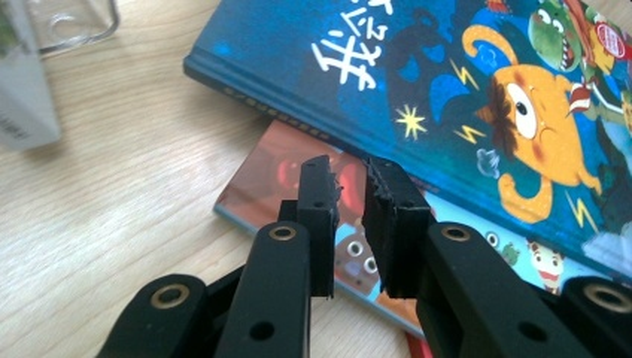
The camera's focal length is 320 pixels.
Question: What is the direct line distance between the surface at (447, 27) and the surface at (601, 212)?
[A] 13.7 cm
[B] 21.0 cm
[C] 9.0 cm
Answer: [A]

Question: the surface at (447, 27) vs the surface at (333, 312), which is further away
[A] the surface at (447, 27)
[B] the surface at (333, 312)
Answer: [A]

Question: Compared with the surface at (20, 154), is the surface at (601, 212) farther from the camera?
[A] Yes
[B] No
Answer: [A]

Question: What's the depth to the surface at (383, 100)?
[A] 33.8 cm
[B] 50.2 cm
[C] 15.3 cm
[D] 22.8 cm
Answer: [C]

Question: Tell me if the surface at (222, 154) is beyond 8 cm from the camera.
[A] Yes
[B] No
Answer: [A]

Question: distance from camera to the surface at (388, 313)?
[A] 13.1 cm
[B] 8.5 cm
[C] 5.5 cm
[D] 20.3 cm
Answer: [A]

